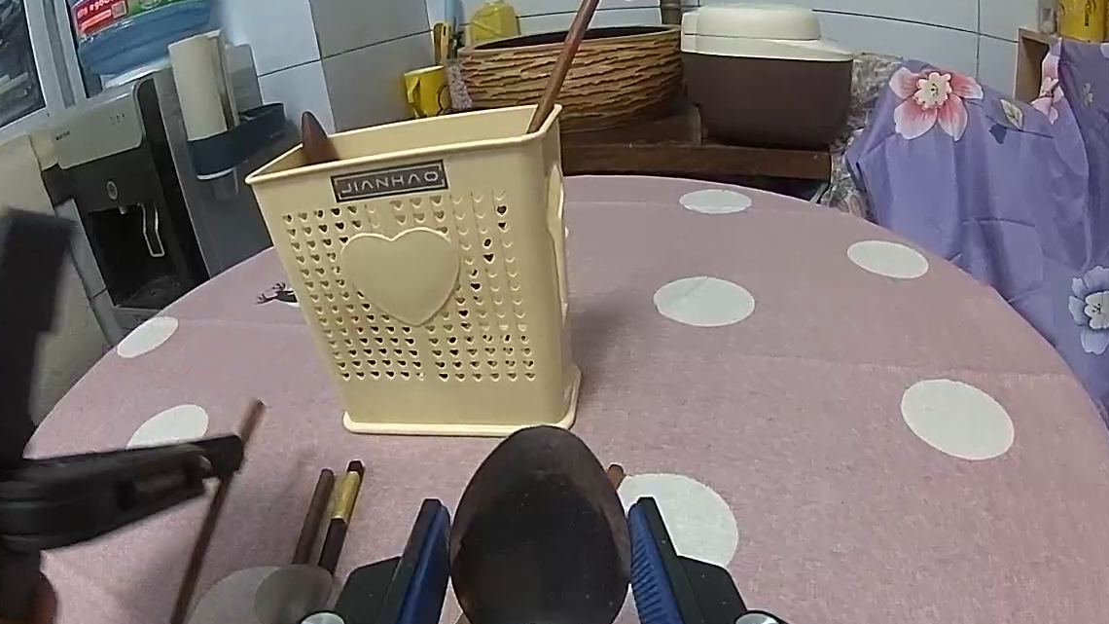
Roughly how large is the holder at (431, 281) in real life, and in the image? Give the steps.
Actual size ≈ 16.7 cm
Opposite edges: (400, 124), (436, 434)
Apparent size = √((436 − 400)² + (434 − 124)²) = 312 px
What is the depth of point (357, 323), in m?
0.286
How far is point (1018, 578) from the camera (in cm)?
18.4
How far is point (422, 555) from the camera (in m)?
0.099
